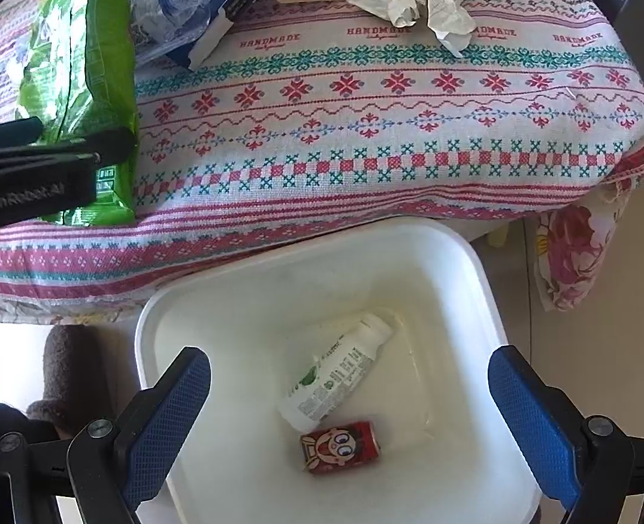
(1) Depth of the spot at pixel 546,136 from the viewer? Round it.
Solution: 15 centimetres.
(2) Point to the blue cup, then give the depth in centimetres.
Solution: No blue cup in view.
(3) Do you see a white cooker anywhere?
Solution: No.
(4) Is a white bin visible?
Solution: Yes.
(5) The white bottle: less than 80 centimetres from camera?
Solution: Yes.
